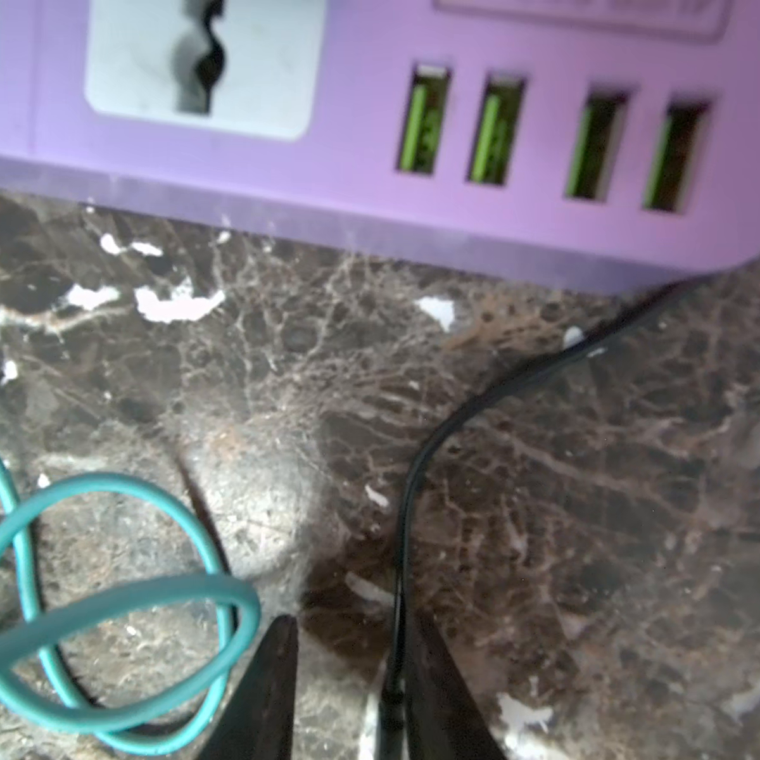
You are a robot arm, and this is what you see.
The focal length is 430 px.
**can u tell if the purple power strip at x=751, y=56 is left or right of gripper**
Right.

